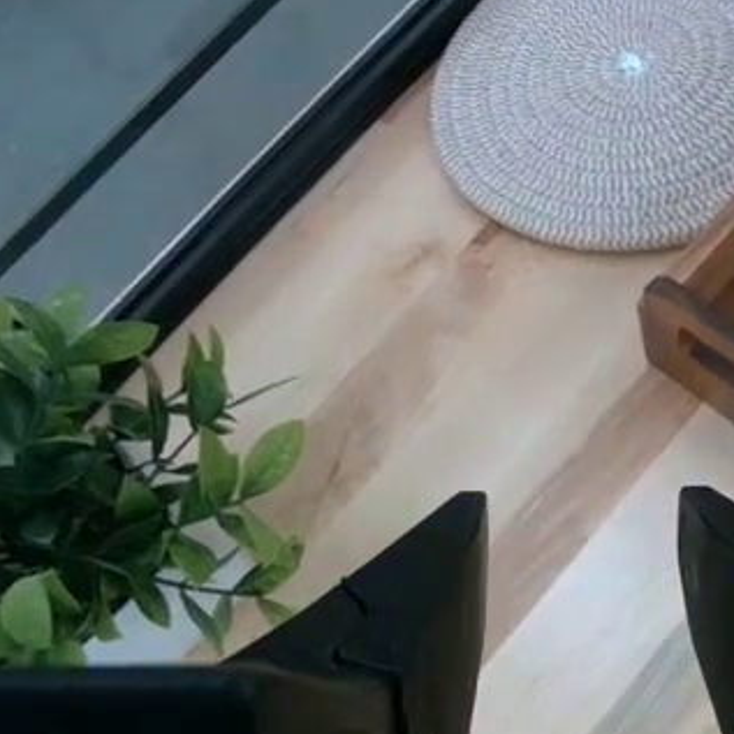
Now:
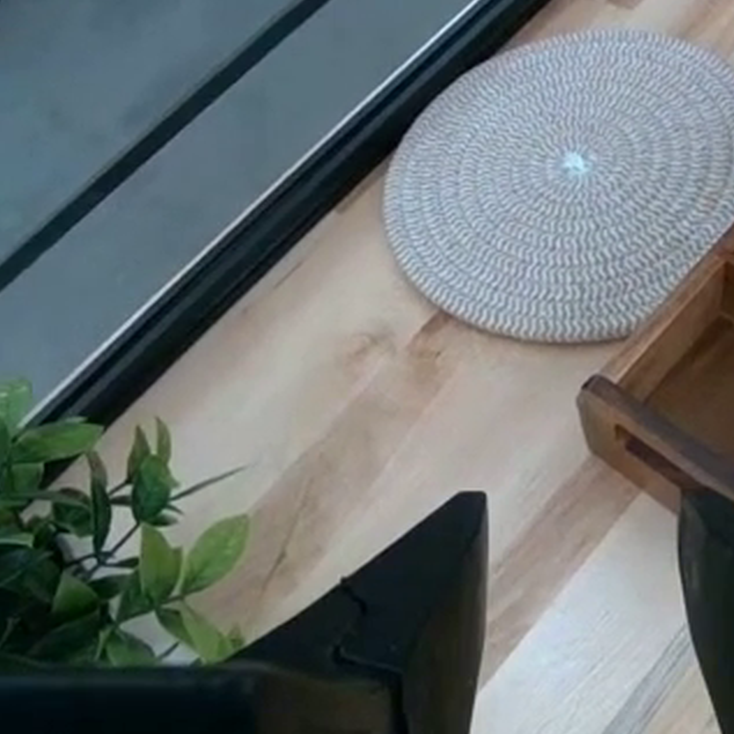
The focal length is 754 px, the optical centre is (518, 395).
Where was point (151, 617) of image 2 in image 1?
[212, 521]
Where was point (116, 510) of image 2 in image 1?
[173, 418]
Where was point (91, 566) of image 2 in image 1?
[151, 472]
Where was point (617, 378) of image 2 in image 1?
[681, 281]
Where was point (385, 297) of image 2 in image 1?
[435, 208]
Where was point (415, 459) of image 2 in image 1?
[468, 372]
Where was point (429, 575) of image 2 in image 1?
on the gripper
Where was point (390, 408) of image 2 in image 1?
[442, 321]
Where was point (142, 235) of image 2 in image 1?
[185, 170]
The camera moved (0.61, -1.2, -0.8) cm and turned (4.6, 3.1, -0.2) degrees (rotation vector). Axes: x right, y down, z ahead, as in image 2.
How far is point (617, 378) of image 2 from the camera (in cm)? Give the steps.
Same point in image 1: (681, 281)
Lens distortion: small
With the camera's turn undone = (681, 281) rotated by (-4.6, -3.1, 0.2) degrees = (638, 344)
Parallax in y = 344 − 378 = -34 px
Pixels from centre = 344 − 395 = -51 px
Depth = (focal length × move down − pixels from centre × move ahead) ÷ parallax = (754 × (-1.2) − (-51) × (-0.8)) ÷ (-34) = (-904.8 − 40.8) ÷ (-34) = -945.6 ÷ (-34) = 27.8 cm
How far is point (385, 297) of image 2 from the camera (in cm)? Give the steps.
Same point in image 1: (435, 208)
Lens distortion: small
With the camera's turn undone = (435, 208) rotated by (-4.6, -3.1, 0.2) degrees = (396, 270)
Parallax in y = 270 − 297 = -27 px
Pixels from centre = 270 − 395 = -125 px
Depth = (focal length × move down − pixels from centre × move ahead) ÷ parallax = (754 × (-1.2) − (-125) × (-0.8)) ÷ (-27) = (-904.8 − 100) ÷ (-27) = -1004.8 ÷ (-27) = 37.2 cm
